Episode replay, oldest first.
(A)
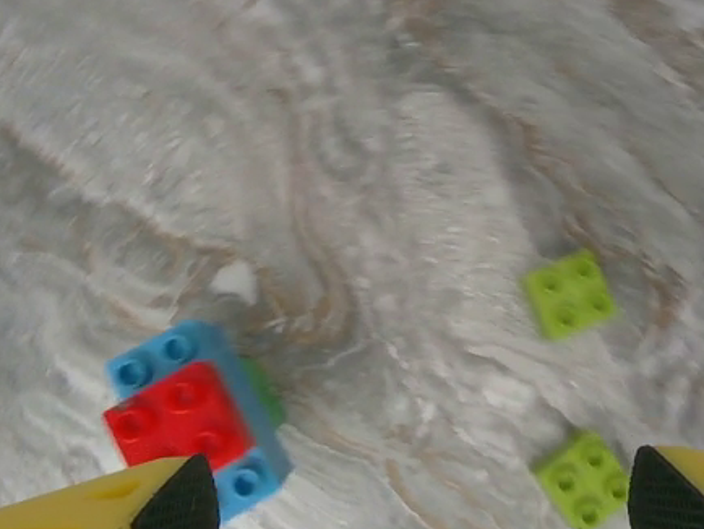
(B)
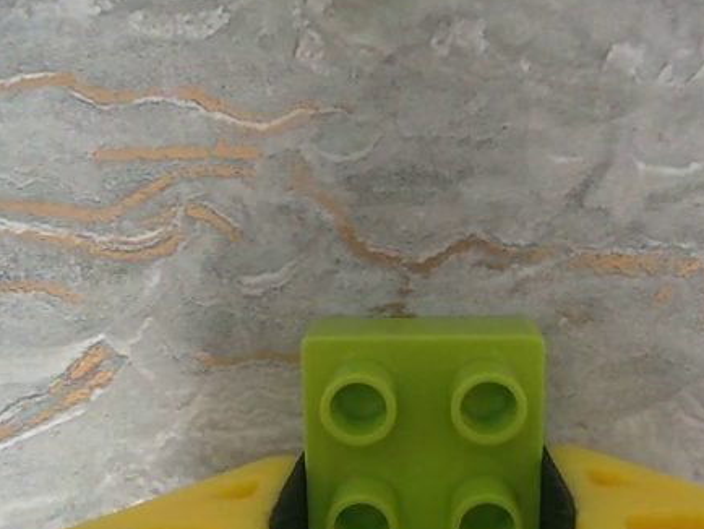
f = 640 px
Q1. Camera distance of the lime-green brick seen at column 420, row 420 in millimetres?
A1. 82 millimeters

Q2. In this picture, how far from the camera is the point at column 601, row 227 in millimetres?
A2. 86 millimeters

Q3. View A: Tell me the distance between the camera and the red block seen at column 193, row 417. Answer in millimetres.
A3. 193 millimeters

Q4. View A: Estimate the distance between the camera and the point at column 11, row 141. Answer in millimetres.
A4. 307 millimeters

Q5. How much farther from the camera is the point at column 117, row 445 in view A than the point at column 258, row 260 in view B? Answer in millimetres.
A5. 103 millimeters

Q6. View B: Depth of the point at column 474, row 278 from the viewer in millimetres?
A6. 89 millimeters

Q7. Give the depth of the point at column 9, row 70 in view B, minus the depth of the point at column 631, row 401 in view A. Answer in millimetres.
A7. -192 millimeters

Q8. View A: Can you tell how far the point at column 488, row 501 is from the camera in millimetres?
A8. 278 millimeters

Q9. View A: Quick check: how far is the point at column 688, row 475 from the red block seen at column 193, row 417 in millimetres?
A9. 148 millimeters

